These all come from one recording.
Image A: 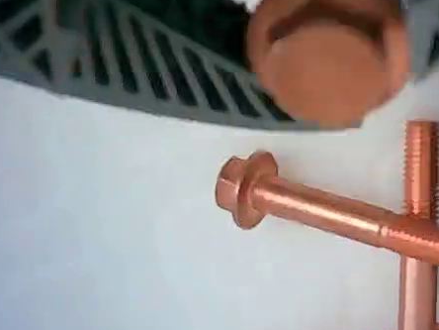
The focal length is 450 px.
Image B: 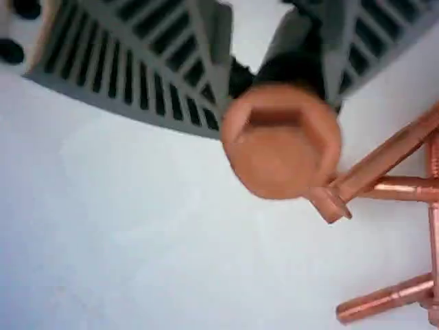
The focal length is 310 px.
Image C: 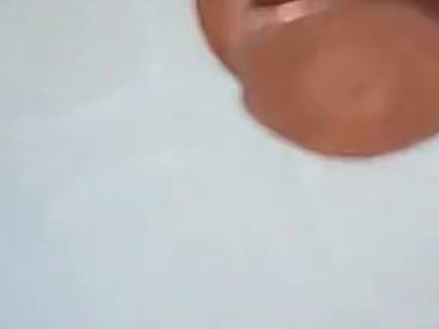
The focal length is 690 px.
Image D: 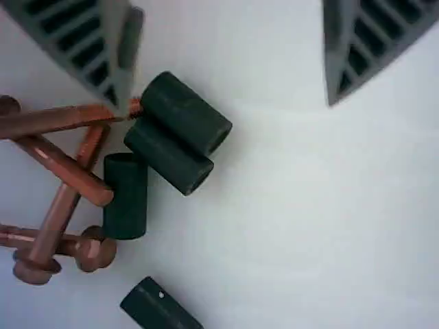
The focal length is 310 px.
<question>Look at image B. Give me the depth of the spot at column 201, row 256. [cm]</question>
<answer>I'd say 24.8 cm.</answer>
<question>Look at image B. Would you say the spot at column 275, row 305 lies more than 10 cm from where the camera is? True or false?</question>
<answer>true</answer>
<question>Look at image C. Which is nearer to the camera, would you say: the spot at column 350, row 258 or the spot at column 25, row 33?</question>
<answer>The spot at column 25, row 33 is in front.</answer>
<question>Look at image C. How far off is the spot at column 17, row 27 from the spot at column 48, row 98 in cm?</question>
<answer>Approximately 3.0 cm.</answer>
